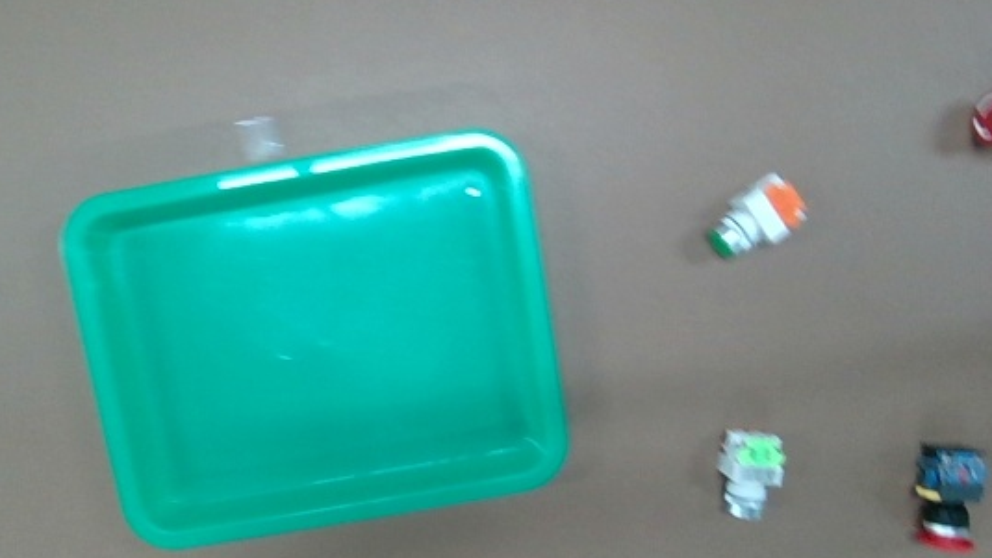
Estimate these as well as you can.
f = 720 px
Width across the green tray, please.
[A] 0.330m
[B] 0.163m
[A]
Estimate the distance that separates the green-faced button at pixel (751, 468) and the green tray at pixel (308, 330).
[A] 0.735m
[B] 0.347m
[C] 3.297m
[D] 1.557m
[B]
